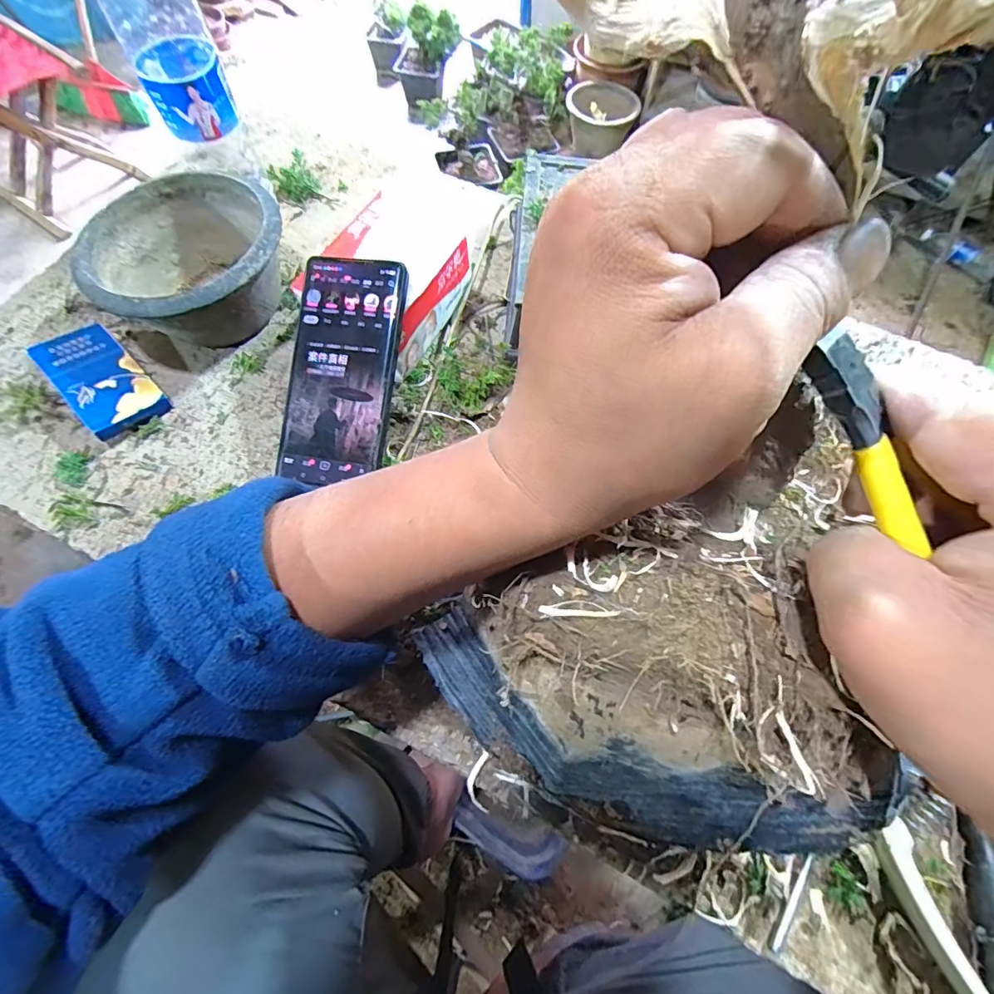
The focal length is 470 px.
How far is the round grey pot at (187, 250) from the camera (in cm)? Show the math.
Edges: (69, 264), (279, 264)
True size across the view ≈ 17.2 cm
Size in pixels = 279 − 69 = 210 px
Depth = focal length × true size / size in pixels = 470 × 17.2 / 210 = 38.5 cm
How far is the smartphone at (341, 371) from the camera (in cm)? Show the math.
Edges: (360, 259), (326, 485)
True size across the view ≈ 16.3 cm
Size in pixels = √((360 − 326)² + (485 − 259)²) = 229 px
Depth = focal length × true size / size in pixels = 470 × 16.3 / 229 = 33.5 cm
